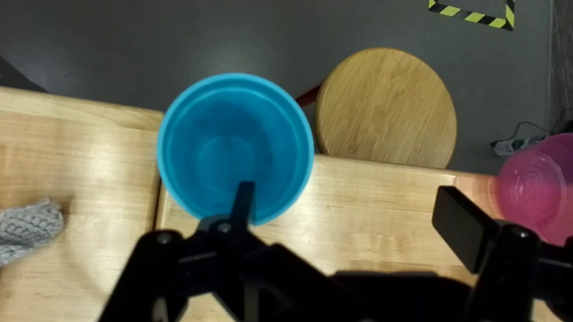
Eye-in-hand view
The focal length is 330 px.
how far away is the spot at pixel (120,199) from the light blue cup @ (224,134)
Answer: Roughly 4.2 inches.
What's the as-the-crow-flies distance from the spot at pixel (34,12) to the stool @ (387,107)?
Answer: Roughly 52.3 inches.
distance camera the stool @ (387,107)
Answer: Roughly 27.7 inches.
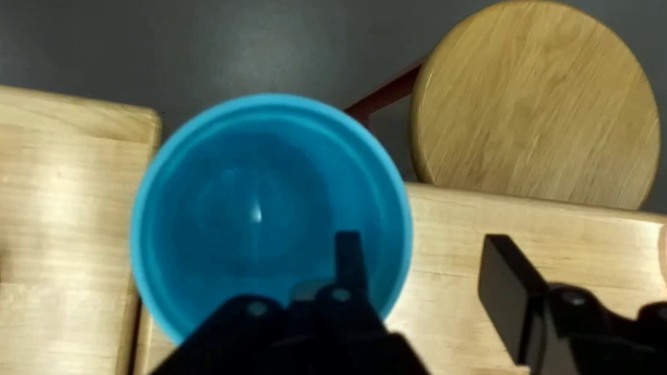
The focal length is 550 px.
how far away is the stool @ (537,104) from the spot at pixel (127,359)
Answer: Roughly 22.5 inches.
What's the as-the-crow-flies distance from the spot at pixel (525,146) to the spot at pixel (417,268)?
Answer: Roughly 16.6 inches.
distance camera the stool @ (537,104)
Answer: Roughly 26.8 inches.
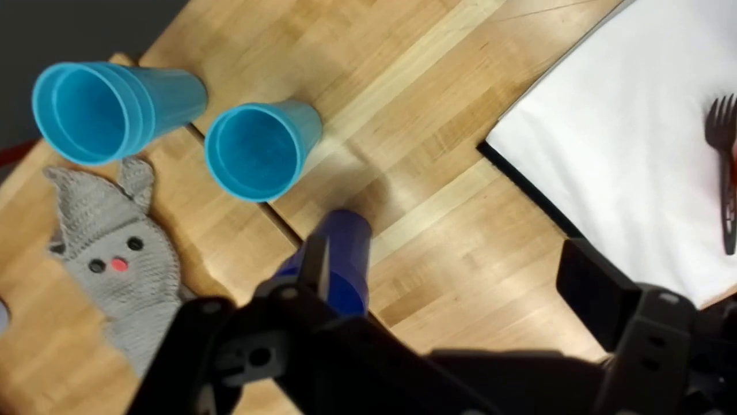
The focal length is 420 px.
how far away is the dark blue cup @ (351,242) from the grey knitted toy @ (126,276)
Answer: Roughly 12.0 inches.
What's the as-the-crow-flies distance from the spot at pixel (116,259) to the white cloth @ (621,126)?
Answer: Roughly 22.2 inches.
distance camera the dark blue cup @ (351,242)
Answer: Roughly 15.0 inches.
